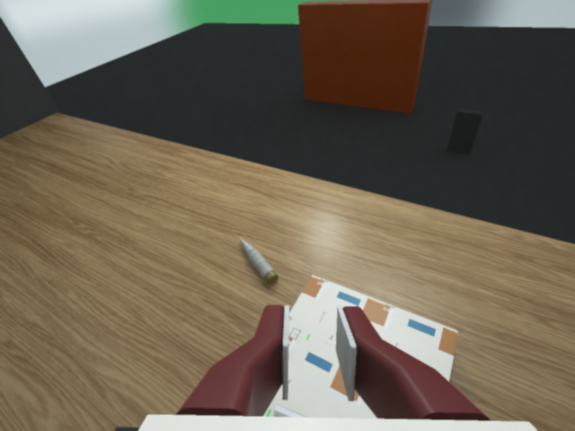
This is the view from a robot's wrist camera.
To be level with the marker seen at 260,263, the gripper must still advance 29.9 cm.
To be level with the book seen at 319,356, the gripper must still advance 17.4 cm.
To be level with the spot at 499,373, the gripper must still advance 17.2 cm.
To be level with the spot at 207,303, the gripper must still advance 27.4 cm.
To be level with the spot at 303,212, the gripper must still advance 40.2 cm.
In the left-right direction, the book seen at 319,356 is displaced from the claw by 2.0 cm right.
